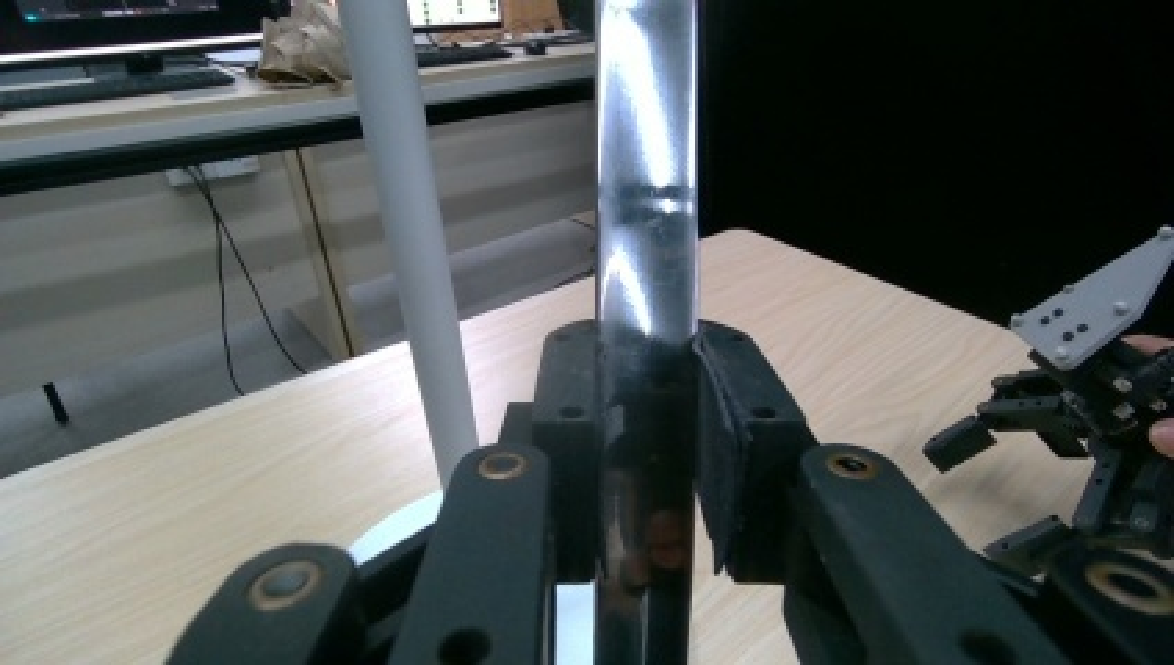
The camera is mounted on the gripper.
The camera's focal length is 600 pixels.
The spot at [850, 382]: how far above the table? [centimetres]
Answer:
0.0 cm
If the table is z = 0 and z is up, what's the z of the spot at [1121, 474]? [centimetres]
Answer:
9.0 cm
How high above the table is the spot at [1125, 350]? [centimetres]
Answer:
14.4 cm
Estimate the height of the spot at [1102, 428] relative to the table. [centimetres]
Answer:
10.1 cm
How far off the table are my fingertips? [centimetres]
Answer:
24.7 cm
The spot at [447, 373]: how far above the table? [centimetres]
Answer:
18.2 cm
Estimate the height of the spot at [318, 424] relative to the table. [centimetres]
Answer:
0.0 cm
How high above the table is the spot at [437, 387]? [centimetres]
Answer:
17.7 cm
